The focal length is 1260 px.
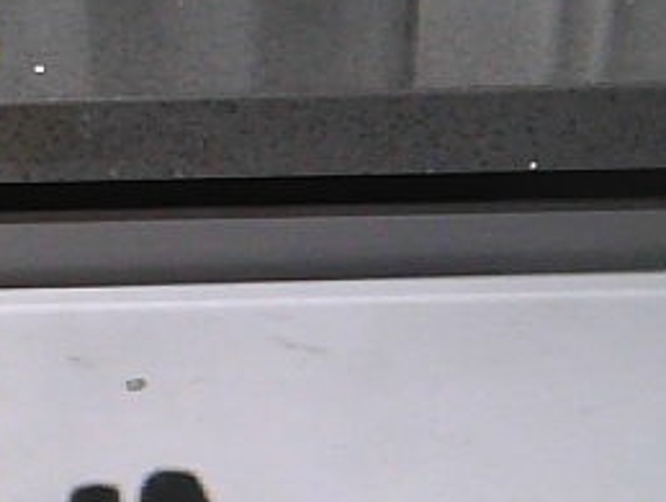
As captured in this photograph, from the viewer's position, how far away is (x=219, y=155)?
0.574m

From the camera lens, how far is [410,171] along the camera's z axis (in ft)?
1.938

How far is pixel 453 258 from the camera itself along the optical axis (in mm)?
625

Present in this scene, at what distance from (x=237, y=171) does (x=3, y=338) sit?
130 millimetres

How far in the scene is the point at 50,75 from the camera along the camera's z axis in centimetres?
59.1

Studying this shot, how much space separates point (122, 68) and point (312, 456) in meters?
0.230

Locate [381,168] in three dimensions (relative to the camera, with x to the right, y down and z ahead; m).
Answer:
(0.022, -0.038, 0.588)

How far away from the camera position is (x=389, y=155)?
587mm

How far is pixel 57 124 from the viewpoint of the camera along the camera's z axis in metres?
0.557

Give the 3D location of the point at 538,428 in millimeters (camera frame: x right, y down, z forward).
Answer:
(77, 67, 504)

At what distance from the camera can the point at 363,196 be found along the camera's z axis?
619mm

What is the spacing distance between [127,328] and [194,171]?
0.078 metres

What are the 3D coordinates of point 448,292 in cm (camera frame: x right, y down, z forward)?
(5.3, 1.9, 60.8)

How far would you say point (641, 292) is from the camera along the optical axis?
61.6 cm

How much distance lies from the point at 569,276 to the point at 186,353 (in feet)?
0.639

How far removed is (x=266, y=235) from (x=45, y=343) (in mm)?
122

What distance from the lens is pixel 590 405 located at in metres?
0.520
